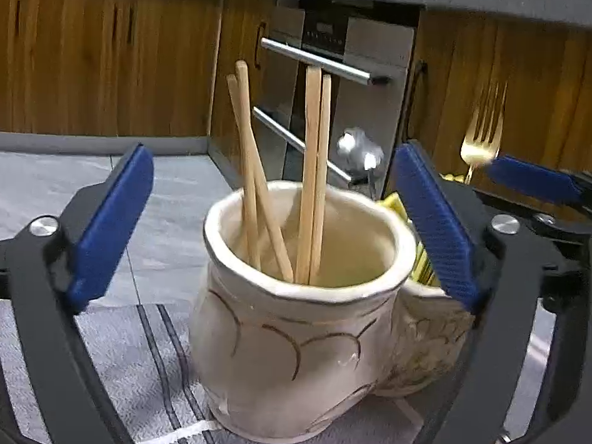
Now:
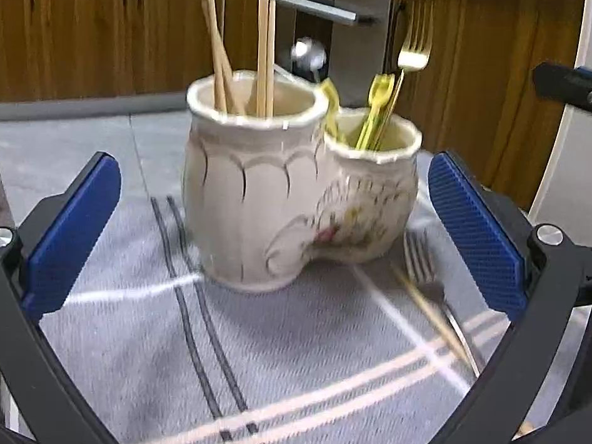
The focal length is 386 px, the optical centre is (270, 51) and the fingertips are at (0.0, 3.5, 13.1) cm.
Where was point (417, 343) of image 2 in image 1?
out of view
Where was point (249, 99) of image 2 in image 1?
[287, 218]
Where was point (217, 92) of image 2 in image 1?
[245, 207]
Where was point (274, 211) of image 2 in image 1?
[334, 388]
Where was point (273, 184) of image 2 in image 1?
[338, 361]
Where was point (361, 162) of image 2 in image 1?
[436, 300]
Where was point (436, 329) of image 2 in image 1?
out of view
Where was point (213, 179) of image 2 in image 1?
[248, 352]
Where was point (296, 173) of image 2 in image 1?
[368, 344]
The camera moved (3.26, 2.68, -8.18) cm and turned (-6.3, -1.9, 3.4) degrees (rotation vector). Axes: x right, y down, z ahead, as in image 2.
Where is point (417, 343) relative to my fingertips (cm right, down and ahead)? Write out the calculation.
Same point in image 1: out of view, so can't triangulate
Estimated depth ≈ 17.4 cm
Right of the camera ≈ 9.0 cm
Down from the camera ≈ 18.0 cm
Offset = (right, down, depth) − fingertips = (9.0, 18.0, 17.4) − (0.0, 3.5, 13.1) = (9.0, 14.5, 4.3) cm
Is that point where the fingertips would close? no
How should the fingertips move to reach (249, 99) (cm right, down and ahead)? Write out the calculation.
Same point in image 1: (287, 218)
Lens distortion: too large to triangulate
Estimated depth ≈ 26.1 cm
Right of the camera = (x − centre x) × depth ÷ focal length = (249 − 270) × 26.1 ÷ 386 = -1.4 cm
Down from the camera = (y − centre y) × depth ÷ focal length = (99 − 51) × 26.1 ÷ 386 = 3.2 cm
Offset = (right, down, depth) − fingertips = (-1.4, 3.2, 26.1) − (0.0, 3.5, 13.1) = (-1.4, -0.3, 13.0) cm
Is that point where the fingertips would close? no
